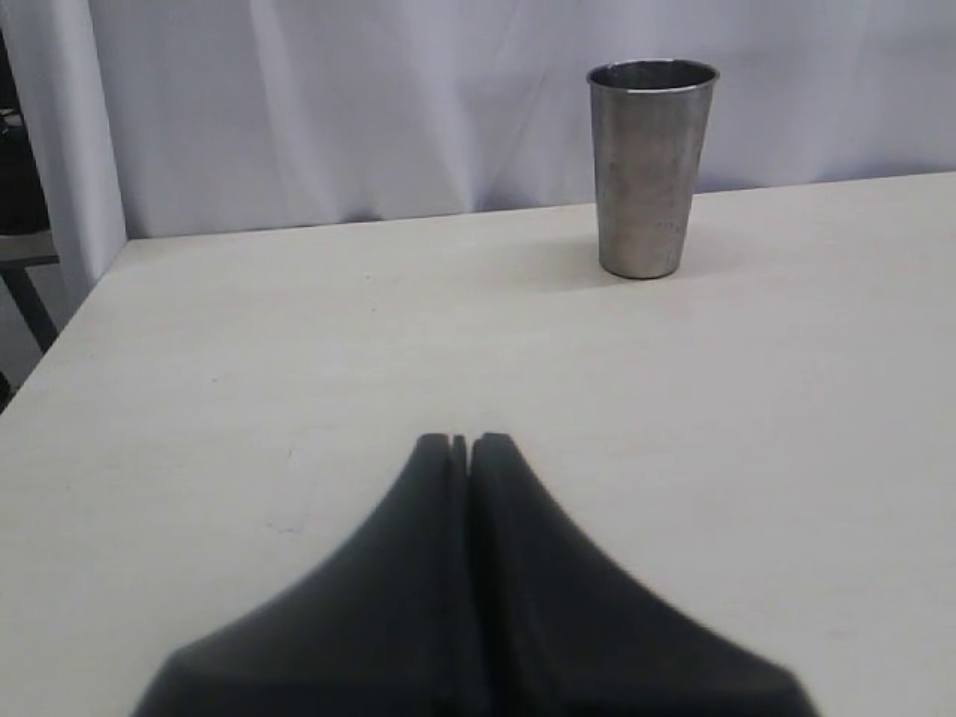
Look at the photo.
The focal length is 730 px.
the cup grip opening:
7.2 cm
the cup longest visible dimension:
16.2 cm
